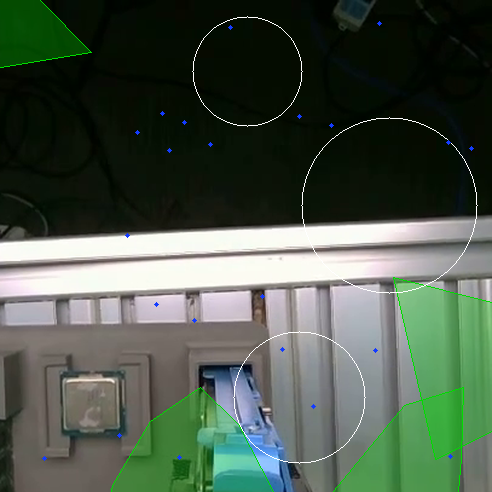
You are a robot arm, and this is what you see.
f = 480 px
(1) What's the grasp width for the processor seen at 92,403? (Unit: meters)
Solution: approximately 0.036 m
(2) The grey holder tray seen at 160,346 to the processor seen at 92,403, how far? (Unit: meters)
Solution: approximately 0.050 m
